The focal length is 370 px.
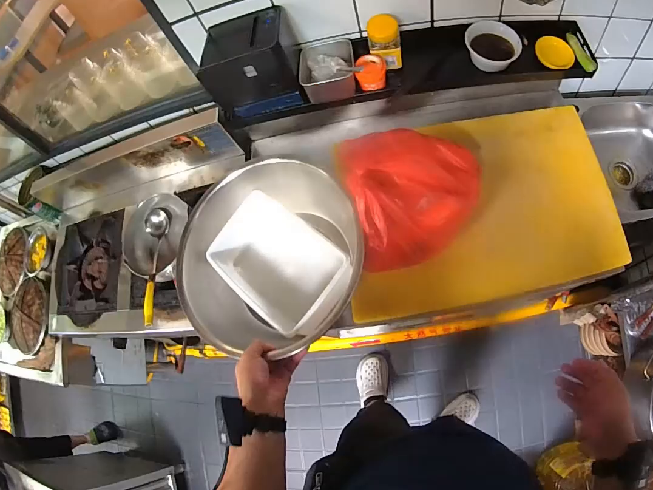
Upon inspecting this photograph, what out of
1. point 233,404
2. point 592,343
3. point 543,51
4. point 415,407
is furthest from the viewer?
point 415,407

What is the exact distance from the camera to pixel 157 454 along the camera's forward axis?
57.93 inches

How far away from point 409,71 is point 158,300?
2.549 ft

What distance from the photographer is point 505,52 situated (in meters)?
0.605

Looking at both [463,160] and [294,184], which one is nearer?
[463,160]

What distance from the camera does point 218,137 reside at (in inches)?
32.33

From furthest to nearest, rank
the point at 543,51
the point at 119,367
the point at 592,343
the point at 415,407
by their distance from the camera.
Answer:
the point at 415,407 → the point at 119,367 → the point at 592,343 → the point at 543,51

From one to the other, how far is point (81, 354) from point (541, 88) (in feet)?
5.073

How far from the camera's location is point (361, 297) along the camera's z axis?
2.258ft

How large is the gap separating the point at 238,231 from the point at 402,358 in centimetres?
91.5

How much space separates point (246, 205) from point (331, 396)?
98.0 cm

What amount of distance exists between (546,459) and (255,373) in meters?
1.230

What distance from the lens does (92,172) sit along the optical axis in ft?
2.919

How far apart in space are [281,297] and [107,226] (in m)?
0.627

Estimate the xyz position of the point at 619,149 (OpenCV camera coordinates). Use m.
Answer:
(0.817, -0.250, 0.780)

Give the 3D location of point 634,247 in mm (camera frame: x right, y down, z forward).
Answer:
(1111, 39, 1015)

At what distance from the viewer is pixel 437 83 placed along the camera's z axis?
2.244ft

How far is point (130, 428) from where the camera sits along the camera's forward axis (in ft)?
5.076

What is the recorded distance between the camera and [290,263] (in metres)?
0.709

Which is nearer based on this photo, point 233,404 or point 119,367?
point 233,404

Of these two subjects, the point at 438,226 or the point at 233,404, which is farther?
the point at 438,226

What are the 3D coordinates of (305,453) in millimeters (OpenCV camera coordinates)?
(-102, 857, 1358)

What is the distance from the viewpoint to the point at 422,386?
1325mm
